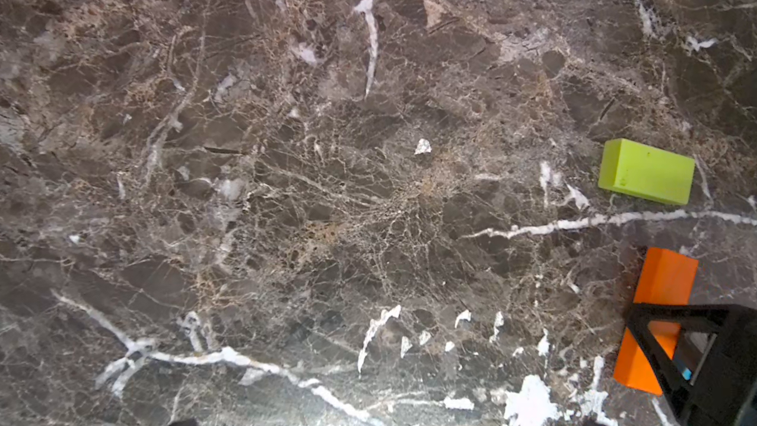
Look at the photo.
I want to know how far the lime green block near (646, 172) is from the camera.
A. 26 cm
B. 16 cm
A.
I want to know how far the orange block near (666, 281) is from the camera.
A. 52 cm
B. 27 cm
B.
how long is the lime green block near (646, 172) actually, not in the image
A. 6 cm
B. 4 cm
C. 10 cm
A.
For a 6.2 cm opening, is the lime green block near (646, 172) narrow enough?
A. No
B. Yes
B.
